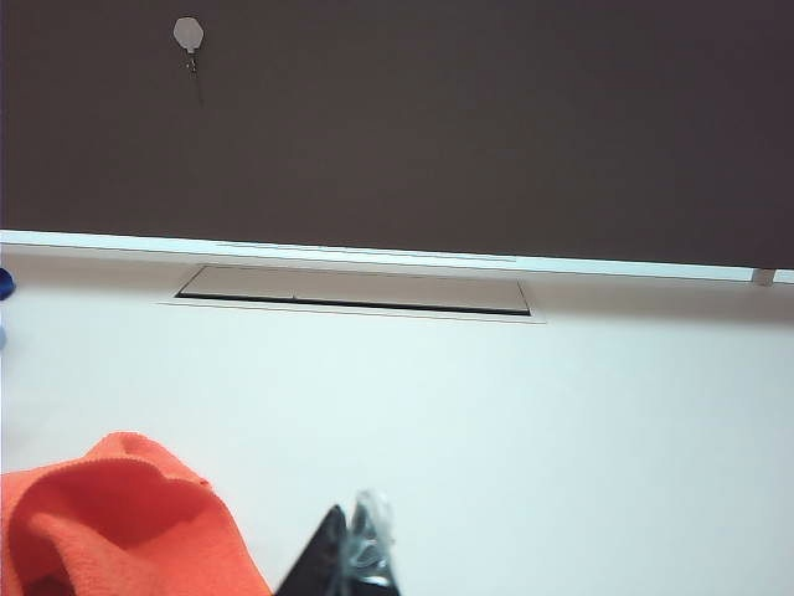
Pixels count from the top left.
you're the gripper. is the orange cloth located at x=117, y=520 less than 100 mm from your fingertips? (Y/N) N.
